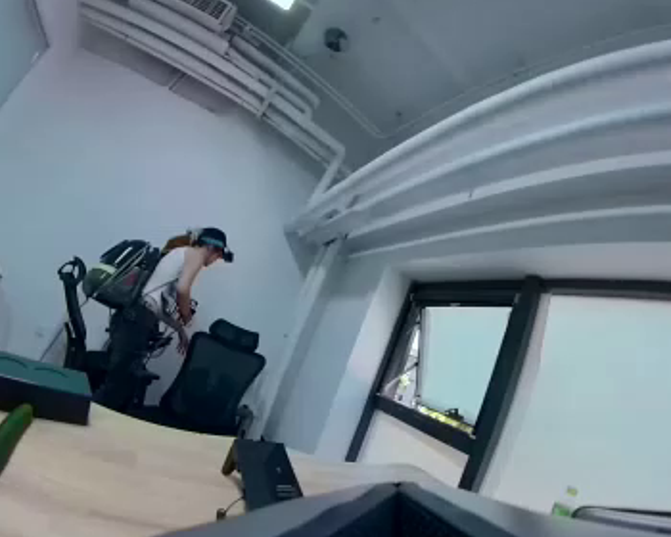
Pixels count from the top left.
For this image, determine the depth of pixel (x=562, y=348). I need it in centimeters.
Approximately 97 cm.
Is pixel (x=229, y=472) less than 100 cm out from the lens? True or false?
True
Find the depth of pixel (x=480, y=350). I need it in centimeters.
The camera is 143 cm from pixel (x=480, y=350).
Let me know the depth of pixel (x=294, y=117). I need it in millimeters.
I'd say 2322 mm.
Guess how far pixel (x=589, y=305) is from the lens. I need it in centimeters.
The camera is 95 cm from pixel (x=589, y=305).
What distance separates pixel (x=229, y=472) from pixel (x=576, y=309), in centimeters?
~140 cm
